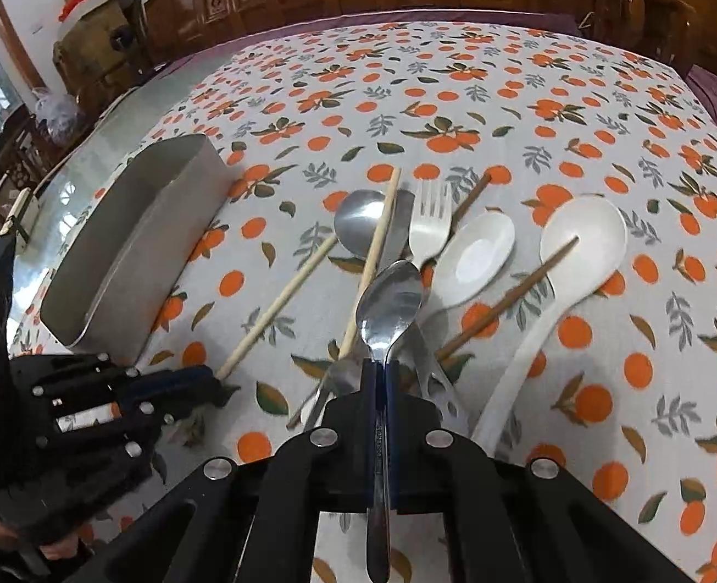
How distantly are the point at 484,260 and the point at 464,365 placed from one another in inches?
2.29

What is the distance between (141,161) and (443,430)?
14.46 inches

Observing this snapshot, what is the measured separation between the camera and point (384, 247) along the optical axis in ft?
0.679

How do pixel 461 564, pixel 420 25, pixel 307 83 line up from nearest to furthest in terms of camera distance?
1. pixel 461 564
2. pixel 307 83
3. pixel 420 25

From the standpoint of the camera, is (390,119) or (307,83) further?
(307,83)

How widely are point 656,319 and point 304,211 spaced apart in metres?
0.249

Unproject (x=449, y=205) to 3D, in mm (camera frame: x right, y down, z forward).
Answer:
(59, -56, 211)

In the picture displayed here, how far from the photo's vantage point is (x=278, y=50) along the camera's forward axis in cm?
49.7

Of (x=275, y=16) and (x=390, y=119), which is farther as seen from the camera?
(x=275, y=16)

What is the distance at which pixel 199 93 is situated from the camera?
0.477 m

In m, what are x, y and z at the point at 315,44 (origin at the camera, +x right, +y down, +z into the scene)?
(-0.082, -0.424, 0.467)

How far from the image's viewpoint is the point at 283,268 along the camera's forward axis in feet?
0.723

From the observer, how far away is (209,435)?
17.3cm

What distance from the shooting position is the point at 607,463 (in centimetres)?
11.6

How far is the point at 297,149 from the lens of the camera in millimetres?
289

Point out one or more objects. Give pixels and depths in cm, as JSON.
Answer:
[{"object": "small white spoon", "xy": [478, 258], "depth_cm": 17.8}, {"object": "big white ladle", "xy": [582, 236], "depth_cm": 16.7}, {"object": "white fork", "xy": [429, 224], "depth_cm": 20.2}, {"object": "steel spoon", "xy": [390, 302], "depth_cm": 13.7}, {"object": "metal tray", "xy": [134, 246], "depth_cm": 19.8}]

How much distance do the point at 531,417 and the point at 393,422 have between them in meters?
0.093

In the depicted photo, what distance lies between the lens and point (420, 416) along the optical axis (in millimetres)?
92
